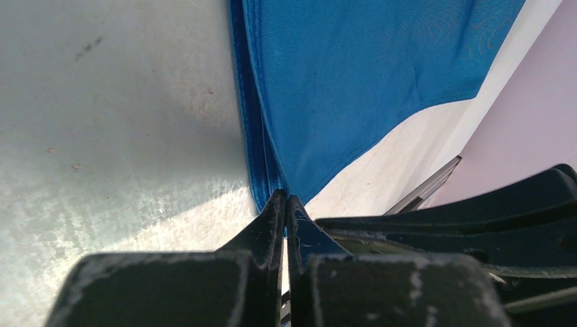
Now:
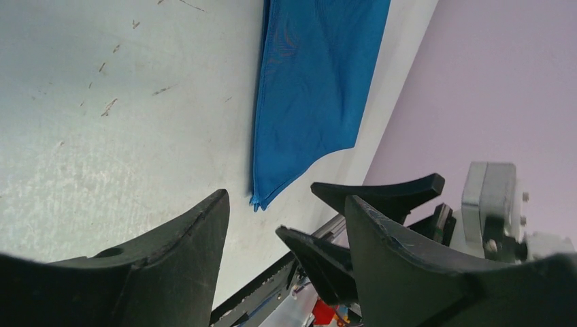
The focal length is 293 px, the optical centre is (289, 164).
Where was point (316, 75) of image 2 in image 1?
out of view
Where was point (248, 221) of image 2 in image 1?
hidden
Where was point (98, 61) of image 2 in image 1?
out of view
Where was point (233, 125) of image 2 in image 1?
[151, 112]
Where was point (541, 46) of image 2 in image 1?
out of view
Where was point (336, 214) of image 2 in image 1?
[429, 176]
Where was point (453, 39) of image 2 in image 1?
out of view
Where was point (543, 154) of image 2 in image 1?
out of view
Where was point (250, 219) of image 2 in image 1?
hidden
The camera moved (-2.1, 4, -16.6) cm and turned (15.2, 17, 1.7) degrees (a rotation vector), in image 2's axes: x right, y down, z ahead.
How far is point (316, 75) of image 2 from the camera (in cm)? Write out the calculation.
In image 1: out of view, so can't triangulate
Depth by eye ≈ 32.0 cm
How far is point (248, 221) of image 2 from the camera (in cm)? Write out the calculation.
In image 1: hidden, so can't triangulate
Depth by eye ≈ 33.6 cm
